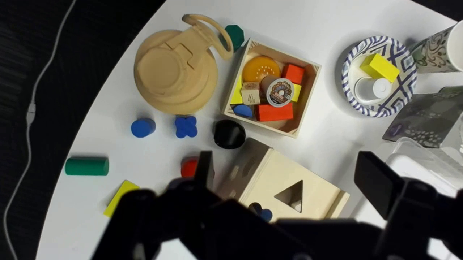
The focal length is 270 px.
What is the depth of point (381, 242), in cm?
7.6
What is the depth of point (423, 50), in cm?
48.2
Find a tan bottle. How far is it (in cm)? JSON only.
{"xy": [174, 83], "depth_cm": 22.9}
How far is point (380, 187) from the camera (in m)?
0.133
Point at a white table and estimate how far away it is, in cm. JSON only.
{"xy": [108, 141], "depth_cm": 47.4}
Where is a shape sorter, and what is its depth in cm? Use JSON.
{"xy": [281, 174], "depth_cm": 38.0}
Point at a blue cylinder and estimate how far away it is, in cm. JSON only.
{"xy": [143, 128], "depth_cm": 41.6}
